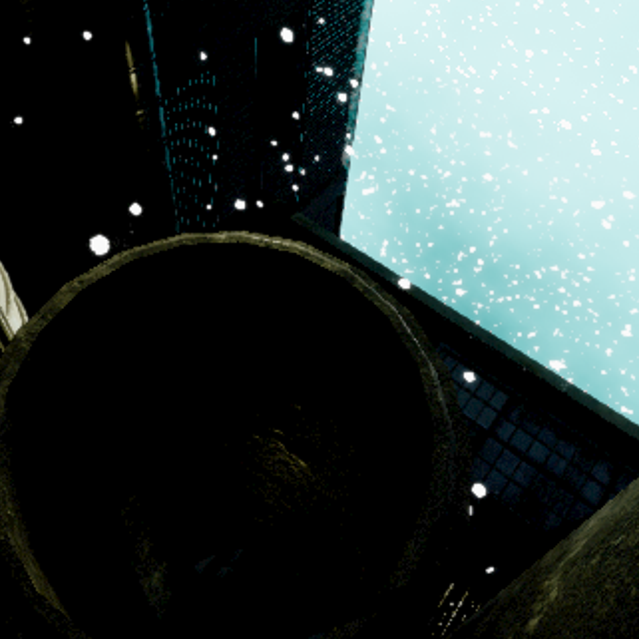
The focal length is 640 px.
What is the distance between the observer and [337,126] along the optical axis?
18511 mm

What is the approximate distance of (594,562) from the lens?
1.49m

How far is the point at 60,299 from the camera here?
288 centimetres

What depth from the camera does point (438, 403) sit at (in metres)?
2.78

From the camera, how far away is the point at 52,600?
2.55m

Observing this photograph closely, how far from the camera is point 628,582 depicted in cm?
127

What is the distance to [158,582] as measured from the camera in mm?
6658

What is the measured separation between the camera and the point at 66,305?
287 cm
